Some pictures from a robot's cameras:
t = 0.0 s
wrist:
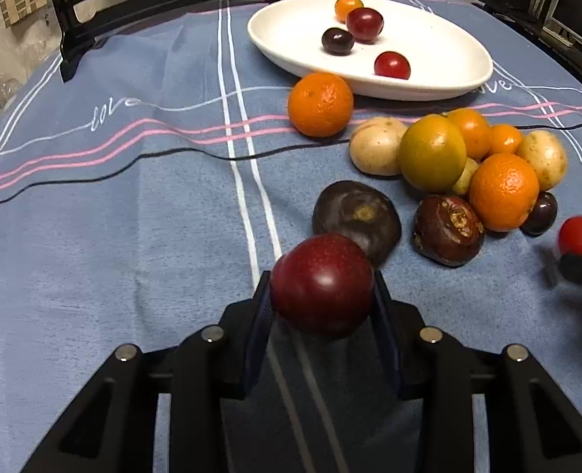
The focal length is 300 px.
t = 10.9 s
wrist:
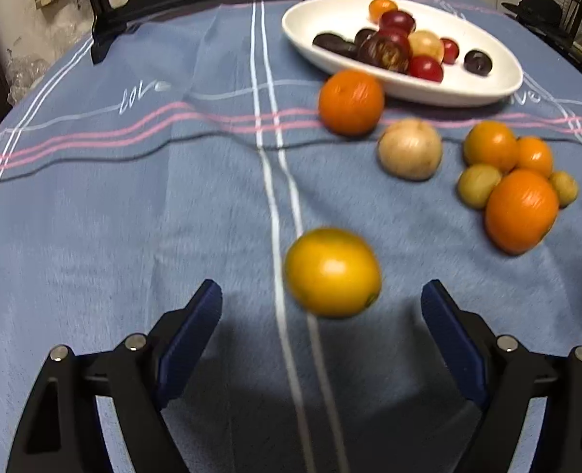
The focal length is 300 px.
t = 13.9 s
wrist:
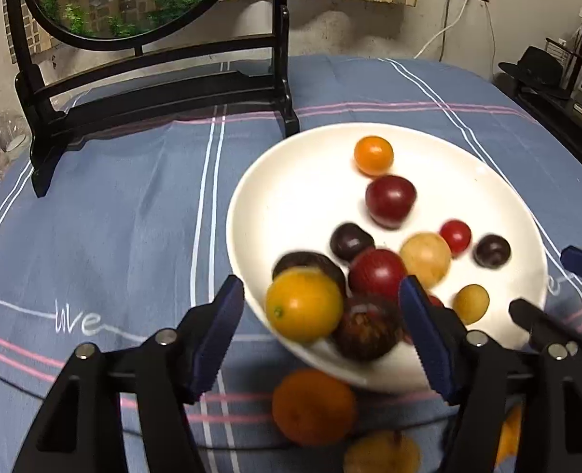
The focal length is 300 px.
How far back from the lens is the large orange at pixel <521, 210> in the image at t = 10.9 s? Close to 0.116 m.
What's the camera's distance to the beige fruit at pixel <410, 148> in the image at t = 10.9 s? Roughly 0.153 m from the viewpoint.
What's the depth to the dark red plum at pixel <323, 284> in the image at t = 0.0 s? Looks like 0.095 m.
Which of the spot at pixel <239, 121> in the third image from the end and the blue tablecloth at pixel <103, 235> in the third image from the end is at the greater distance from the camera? It's the spot at pixel <239, 121> in the third image from the end.
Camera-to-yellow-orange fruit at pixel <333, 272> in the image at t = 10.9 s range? I'd estimate 0.109 m.
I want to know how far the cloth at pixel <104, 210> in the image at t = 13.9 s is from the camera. Estimated at 0.251 m.
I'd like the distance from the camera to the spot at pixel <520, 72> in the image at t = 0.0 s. It's about 0.240 m away.
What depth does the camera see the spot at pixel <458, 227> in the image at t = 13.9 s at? Its depth is about 0.200 m.
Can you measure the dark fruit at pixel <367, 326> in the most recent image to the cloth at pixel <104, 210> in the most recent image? It comes to 0.257 m.
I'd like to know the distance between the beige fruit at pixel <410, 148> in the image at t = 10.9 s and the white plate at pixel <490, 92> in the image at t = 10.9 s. Close to 0.098 m.
